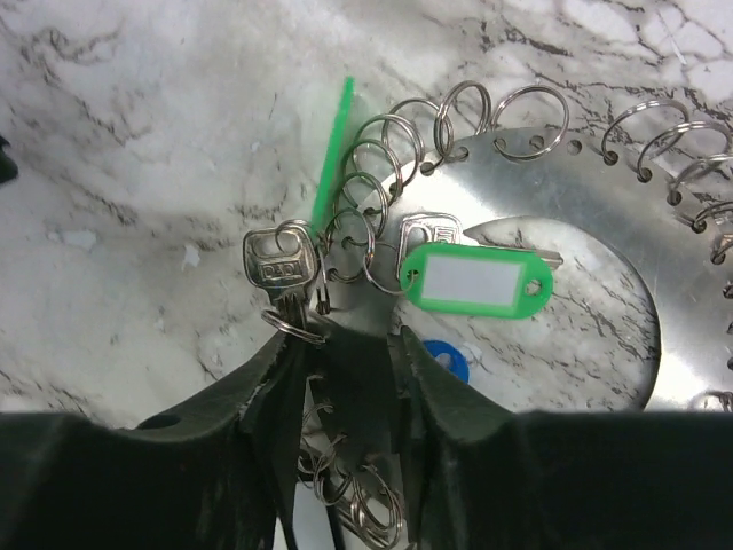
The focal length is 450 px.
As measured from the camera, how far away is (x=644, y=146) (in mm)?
137

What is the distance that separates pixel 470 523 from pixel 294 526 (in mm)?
141

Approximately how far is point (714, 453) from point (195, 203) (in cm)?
15.2

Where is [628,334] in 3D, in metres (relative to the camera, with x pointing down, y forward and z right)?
(0.018, 0.145, 0.084)

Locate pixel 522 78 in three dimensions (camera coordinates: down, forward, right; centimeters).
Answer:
(-6.2, 13.7, 4.7)

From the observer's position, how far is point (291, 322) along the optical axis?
0.145m

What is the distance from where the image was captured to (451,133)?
14.1cm

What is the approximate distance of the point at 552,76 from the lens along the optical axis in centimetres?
13.7

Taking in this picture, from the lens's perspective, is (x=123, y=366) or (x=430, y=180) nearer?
(x=430, y=180)

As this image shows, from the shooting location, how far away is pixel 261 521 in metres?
0.080

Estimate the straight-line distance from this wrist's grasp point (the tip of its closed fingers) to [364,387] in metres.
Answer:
0.017

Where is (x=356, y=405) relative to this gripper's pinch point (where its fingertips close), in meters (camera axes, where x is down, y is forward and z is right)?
(0.023, 0.002, 0.001)

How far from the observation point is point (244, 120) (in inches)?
5.79

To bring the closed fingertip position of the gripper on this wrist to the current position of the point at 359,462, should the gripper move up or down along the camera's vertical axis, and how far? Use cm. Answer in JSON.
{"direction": "down", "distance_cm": 4.4}

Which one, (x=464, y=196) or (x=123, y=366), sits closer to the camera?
(x=464, y=196)

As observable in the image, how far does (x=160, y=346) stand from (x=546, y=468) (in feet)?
0.517

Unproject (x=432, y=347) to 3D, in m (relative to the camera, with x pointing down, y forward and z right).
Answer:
(0.023, 0.149, 0.021)

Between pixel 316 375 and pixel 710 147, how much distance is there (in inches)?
5.61

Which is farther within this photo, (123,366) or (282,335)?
(123,366)

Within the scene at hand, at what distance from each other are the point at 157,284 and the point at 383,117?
97 mm

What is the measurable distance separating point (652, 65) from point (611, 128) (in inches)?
0.84

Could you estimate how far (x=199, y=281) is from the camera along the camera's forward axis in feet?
0.512

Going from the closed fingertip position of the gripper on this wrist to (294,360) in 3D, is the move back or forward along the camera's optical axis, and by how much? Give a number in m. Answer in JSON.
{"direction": "back", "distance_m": 0.036}

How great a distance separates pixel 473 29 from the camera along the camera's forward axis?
13.7 cm

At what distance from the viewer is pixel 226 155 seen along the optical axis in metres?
0.149
